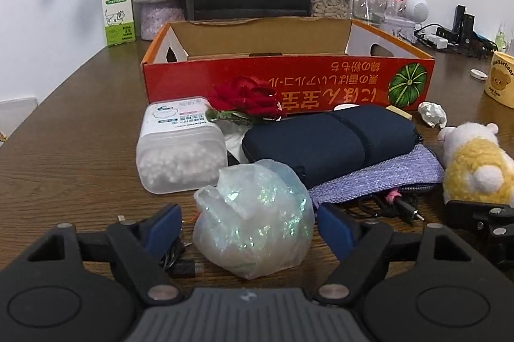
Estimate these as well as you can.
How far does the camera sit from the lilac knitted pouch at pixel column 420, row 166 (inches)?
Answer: Around 7.7 in
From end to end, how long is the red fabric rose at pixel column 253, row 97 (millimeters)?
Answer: Around 48 mm
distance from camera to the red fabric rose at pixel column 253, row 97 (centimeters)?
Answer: Around 21.3 cm
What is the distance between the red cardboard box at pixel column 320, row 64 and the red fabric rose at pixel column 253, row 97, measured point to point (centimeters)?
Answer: Around 9.7 cm
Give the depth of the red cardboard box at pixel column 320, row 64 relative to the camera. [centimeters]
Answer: Around 27.1 cm
